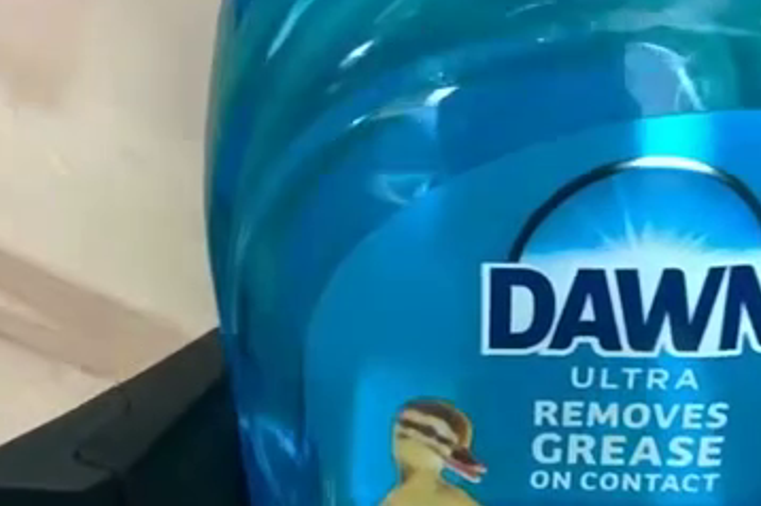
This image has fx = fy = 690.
Q1. What's the distance between the gripper's fingertips and the soap bottle near 543,239? Use meters. Reply in plain English.
A1. About 0.049 m from the soap bottle near 543,239.

